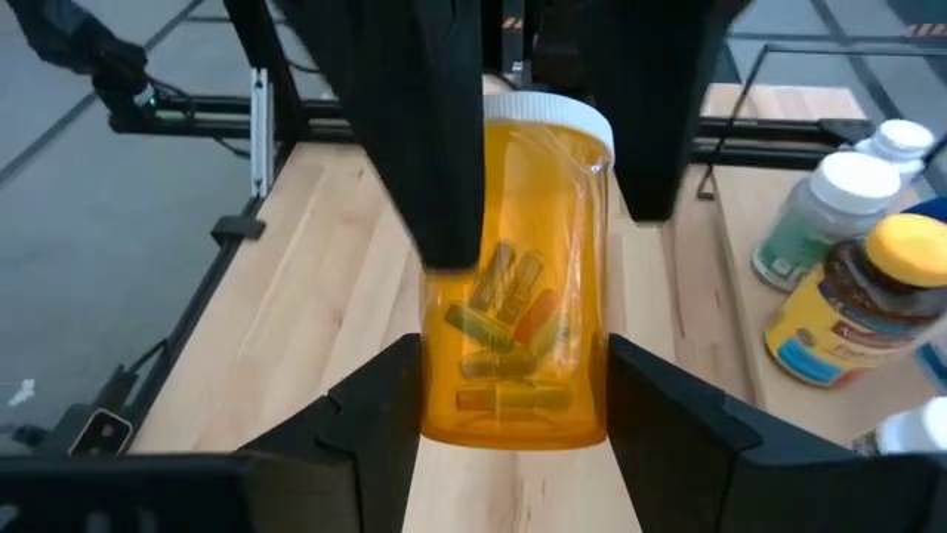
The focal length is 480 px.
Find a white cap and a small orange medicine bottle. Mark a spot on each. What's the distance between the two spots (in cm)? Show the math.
White cap: at (853, 182), depth ≈ 34.5 cm
Small orange medicine bottle: at (514, 313), depth ≈ 8.9 cm
Offset in the image plane ≈ 27.9 cm
Depth offset = 34.5 − 8.9 = 25.6 cm
Distance = √(offset in the image plane² + depth offset²) = √(27.9² + 25.6²) = 37.9 cm
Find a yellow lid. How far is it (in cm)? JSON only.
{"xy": [906, 243], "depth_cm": 28.4}
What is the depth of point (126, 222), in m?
1.78
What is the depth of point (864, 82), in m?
2.25
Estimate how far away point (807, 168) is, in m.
0.58
